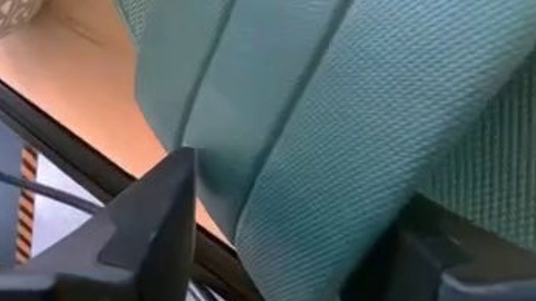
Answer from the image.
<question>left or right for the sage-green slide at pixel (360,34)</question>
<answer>Right.</answer>
